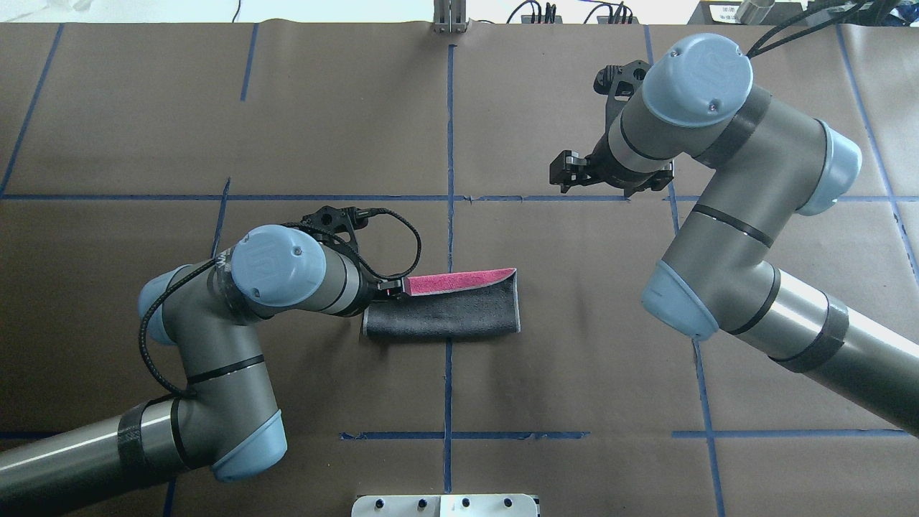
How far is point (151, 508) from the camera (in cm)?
71.2
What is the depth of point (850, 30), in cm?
103.8
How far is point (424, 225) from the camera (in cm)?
87.9
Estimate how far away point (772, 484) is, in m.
0.74
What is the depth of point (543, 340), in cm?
81.0
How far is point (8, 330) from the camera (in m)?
0.80
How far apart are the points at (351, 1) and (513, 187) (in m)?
0.68
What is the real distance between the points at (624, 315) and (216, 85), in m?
0.88
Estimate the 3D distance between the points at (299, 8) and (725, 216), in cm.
111.9
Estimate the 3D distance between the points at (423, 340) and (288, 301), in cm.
34.5
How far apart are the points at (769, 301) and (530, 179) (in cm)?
52.3
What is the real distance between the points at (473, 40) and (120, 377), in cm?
87.4
